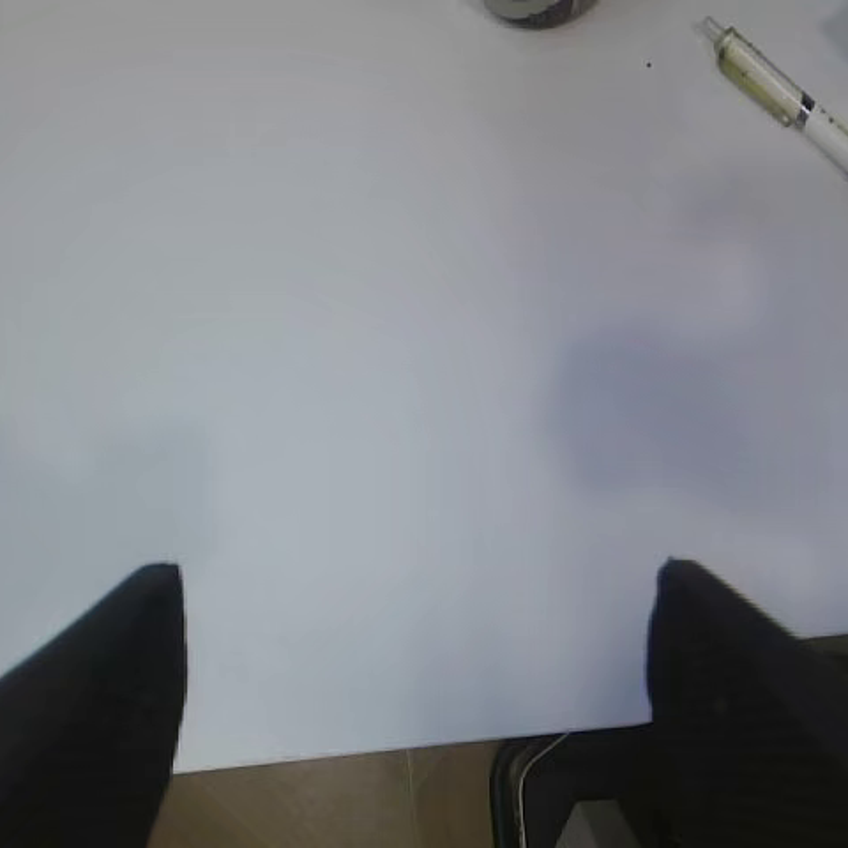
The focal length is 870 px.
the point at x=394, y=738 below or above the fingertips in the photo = below
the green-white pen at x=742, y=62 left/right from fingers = 0.145 m right
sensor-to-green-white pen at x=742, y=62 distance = 0.381 m
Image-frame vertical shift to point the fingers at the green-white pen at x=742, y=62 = up
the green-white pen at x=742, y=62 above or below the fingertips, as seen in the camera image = above
